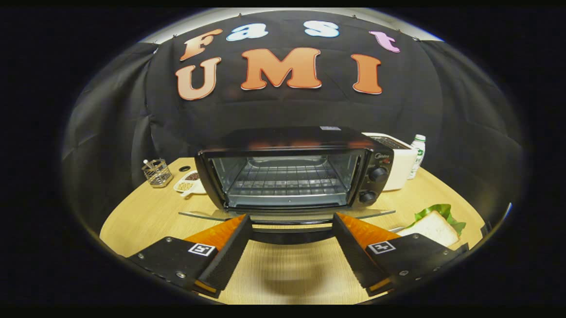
How much extra depth does the point at (218,99) have over the point at (214,248)? Report lengths in cm. Reply in plain English. -> That's about 66.9 centimeters.
What is the depth separation between the point at (227,193) and the point at (371,112), the farther of the two? Report lengths in cm. Reply in plain English. -> 35.7 centimeters behind.
What's farther from the viewpoint: the point at (167,133) or the point at (313,96)? Reply in plain English. -> The point at (167,133).
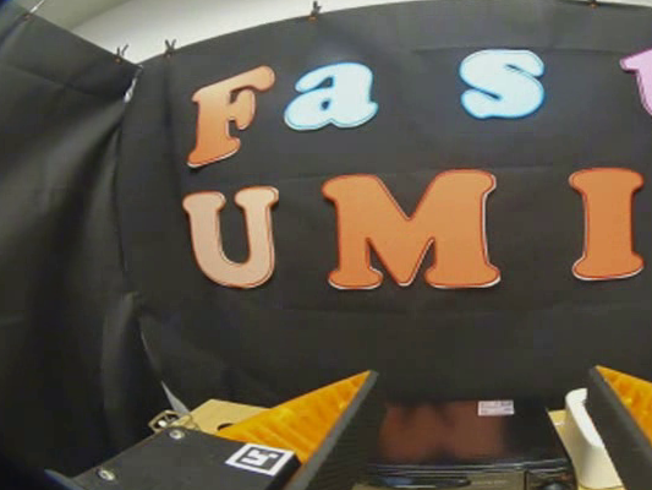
How much extra depth does the point at (224,252) have over the point at (582,134)? Report lengths in cm. Reply in plain English. -> That's about 34.5 centimeters.
What is the depth separation between the point at (525,308) and the point at (372,17), the farther of the two? Report lengths in cm. Reply in plain English. -> 15.2 centimeters behind.
What's farther from the viewpoint: the point at (437,240) or the point at (212,63)? Reply in plain English. -> The point at (212,63).
